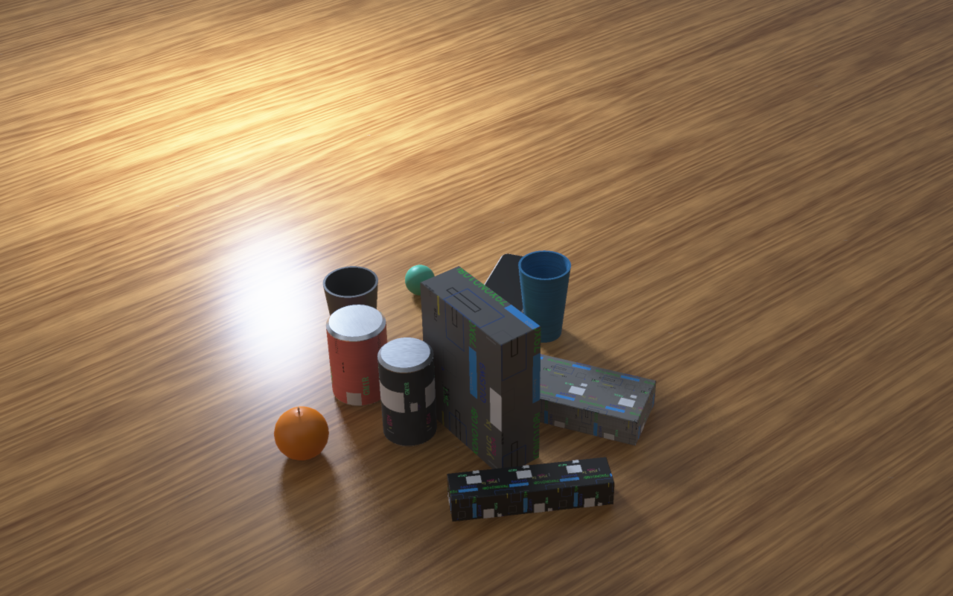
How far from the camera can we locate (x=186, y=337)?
5.851ft

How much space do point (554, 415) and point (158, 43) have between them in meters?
1.349

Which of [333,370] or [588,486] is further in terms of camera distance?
[333,370]

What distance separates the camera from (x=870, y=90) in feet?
7.697

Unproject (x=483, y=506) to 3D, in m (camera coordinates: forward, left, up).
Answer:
(1.482, -0.008, -0.234)

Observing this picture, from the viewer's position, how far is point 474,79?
7.906ft

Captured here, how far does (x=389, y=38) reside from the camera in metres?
2.563

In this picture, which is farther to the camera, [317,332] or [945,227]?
[945,227]

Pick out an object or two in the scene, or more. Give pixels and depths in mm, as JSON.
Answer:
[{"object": "box", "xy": [530, 489], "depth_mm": 1482}]

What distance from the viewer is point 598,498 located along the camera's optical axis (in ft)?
4.918

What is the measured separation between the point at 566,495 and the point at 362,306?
1.180 ft

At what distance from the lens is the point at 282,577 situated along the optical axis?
1.426 meters

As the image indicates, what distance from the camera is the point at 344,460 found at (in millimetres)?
1578

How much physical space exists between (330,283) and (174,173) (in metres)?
0.560

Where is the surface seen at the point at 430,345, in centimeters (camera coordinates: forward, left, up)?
(157.3, 5.5, -5.6)

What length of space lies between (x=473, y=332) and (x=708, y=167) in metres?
0.801

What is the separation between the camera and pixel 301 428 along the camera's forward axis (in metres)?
1.543

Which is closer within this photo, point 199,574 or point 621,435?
point 199,574
